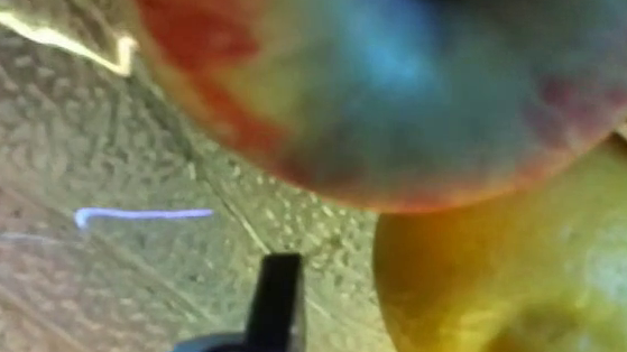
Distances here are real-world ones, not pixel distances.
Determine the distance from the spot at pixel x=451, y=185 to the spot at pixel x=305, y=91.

About 0.025 m.

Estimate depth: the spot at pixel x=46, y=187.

It's roughly 0.152 m from the lens.

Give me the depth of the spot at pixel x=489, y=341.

About 0.129 m.

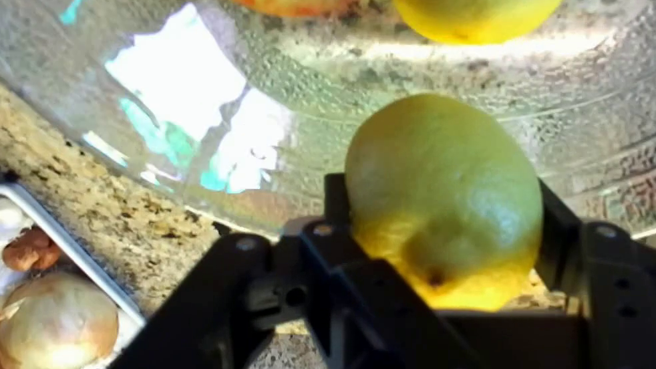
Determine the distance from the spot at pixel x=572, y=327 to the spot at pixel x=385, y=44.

About 0.189 m.

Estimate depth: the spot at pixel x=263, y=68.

It's roughly 0.245 m from the lens.

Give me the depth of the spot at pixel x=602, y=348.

About 0.076 m.

